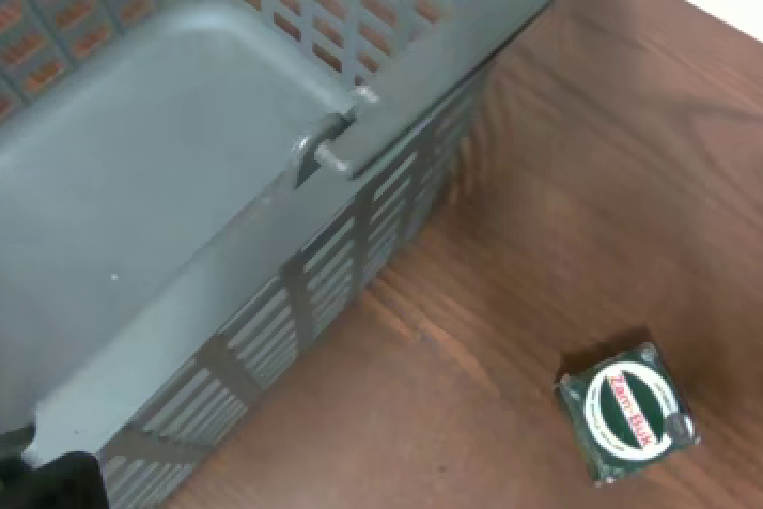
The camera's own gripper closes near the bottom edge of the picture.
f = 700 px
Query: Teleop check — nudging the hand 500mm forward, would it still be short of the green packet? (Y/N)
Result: N
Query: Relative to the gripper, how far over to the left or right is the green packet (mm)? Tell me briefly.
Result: Roughly 108mm to the right for the green packet.
